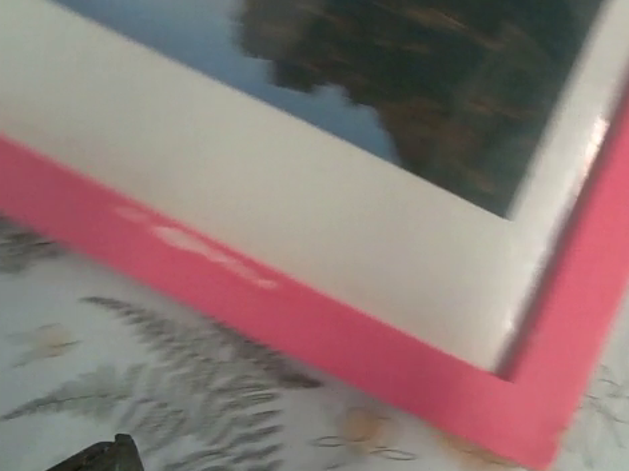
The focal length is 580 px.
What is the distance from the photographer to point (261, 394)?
183 mm

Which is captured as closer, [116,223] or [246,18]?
[116,223]

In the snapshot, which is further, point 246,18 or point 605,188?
point 246,18

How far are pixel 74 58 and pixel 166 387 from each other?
4.25 inches

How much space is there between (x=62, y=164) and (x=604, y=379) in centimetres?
18.4

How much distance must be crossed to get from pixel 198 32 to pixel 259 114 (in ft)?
0.11

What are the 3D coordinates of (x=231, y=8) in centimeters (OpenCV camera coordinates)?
(-2.6, -7.3, 19.7)

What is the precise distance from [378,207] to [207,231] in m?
0.05

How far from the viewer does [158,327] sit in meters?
0.19

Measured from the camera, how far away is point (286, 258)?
181 millimetres

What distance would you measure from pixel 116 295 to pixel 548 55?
0.526 feet

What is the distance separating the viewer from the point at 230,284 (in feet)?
0.56

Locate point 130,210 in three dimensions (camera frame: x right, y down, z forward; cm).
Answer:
(-5.2, -0.7, 17.6)

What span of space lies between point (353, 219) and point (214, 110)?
0.184 ft

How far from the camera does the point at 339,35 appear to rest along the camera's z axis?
0.631 ft

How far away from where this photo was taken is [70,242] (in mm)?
176

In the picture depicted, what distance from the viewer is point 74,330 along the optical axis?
0.19 metres

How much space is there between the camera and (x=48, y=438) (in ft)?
0.61

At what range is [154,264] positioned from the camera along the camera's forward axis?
6.78 inches

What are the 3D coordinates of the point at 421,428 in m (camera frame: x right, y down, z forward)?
(0.034, 0.061, 0.177)

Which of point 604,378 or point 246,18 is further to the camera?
point 246,18
